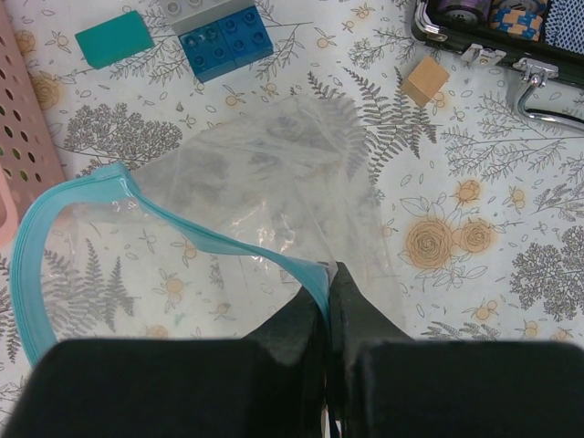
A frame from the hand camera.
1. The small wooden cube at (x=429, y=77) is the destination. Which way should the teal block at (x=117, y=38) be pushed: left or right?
right
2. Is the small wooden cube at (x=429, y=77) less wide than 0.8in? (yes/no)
no
